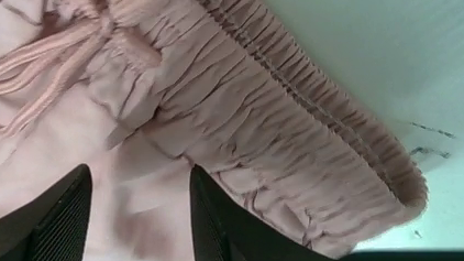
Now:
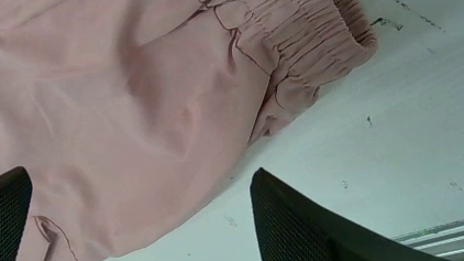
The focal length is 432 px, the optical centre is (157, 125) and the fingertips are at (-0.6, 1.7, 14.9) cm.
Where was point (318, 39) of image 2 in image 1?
[350, 200]
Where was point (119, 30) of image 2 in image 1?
[109, 210]
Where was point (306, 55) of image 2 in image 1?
[339, 216]
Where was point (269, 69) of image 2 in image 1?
[299, 233]
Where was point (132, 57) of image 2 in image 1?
[132, 226]
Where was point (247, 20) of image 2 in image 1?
[263, 185]
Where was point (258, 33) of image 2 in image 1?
[281, 198]
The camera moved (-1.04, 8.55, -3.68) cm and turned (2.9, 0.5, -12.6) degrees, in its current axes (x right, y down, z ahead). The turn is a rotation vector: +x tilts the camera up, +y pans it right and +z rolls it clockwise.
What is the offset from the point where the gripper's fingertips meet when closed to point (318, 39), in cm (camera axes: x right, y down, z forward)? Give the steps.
Match in image 1: (350, 200)
Lens distortion: small
Without the rotation = (350, 200) rotated by (-2.9, -0.5, 12.6) degrees = (324, 263)
Parallax in y = 263 - 39 = 224 px
Pixels from centre = 263 - 125 = 138 px
Depth = (focal length * move down - pixels from centre * move ahead) / parallax = (432 * 8.55 - 138 * (-3.68)) / 224 = (3693.6 - (-507.84)) / 224 = 4201.44 / 224 = 18.8 cm
Right of the camera = (x - centre x) * depth / focal length = (318 - 157) * 18.8 / 432 = 7.0 cm
Down from the camera = (y - centre y) * depth / focal length = (39 - 125) * 18.8 / 432 = -3.7 cm
Offset = (right, down, depth) - fingertips = (7.0, -3.7, 18.8) - (-0.6, 1.7, 14.9) = (7.6, -5.4, 3.9) cm
Between the fingers? no
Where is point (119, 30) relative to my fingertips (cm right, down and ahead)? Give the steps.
Match in image 1: (109, 210)
Lens distortion: small
Without the rotation = (109, 210) rotated by (-2.9, -0.5, 12.6) degrees = (85, 220)
Parallax in y = 220 - 30 = 190 px
Pixels from centre = 220 - 125 = 95 px
Depth = (focal length * move down - pixels from centre * move ahead) / parallax = (432 * 8.55 - 95 * (-3.68)) / 190 = (3693.6 - (-349.6)) / 190 = 4043.2 / 190 = 21.3 cm
Right of the camera = (x - centre x) * depth / focal length = (119 - 157) * 21.3 / 432 = -1.9 cm
Down from the camera = (y - centre y) * depth / focal length = (30 - 125) * 21.3 / 432 = -4.7 cm
Offset = (right, down, depth) - fingertips = (-1.9, -4.7, 21.3) - (-0.6, 1.7, 14.9) = (-1.3, -6.4, 6.4) cm
Between the fingers? no
